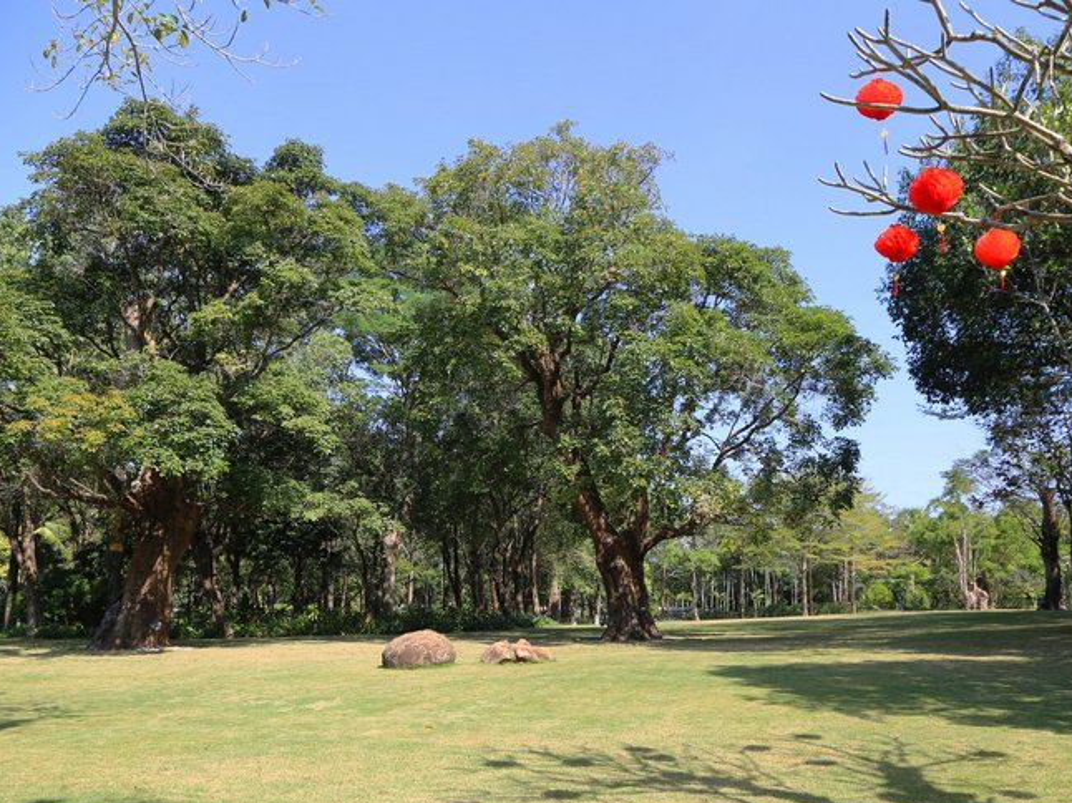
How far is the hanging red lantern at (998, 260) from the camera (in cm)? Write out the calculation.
Endpoints: (991, 226), (1001, 289)
Real span ≈ 30.0 cm
Apparent span = √((1001 − 991)² + (289 − 226)²) = 64 px
Focal length ≈ 870 px
Distance from the camera = focal length × real span ÷ apparent span = 870 × 30.0 ÷ 64 = 407.8 cm
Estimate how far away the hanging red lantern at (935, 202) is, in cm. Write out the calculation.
Endpoints: (962, 179), (940, 249)
Real span ≈ 31.9 cm
Apparent span = √((962 − 940)² + (249 − 179)²) = 73 px
Distance from the camera = focal length × real span ÷ apparent span = 870 × 31.9 ÷ 73 = 380.2 cm
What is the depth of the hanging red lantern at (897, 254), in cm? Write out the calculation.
Endpoints: (918, 236), (891, 293)
Real span ≈ 30.7 cm
Apparent span = √((918 − 891)² + (293 − 236)²) = 63 px
Distance from the camera = focal length × real span ÷ apparent span = 870 × 30.7 ÷ 63 = 424.0 cm
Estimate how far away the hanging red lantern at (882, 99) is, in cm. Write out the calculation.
Endpoints: (854, 99), (903, 99)
Real span ≈ 21.8 cm
Apparent span = 903 − 854 = 49 px
Distance from the camera = focal length × real span ÷ apparent span = 870 × 21.8 ÷ 49 = 387.1 cm
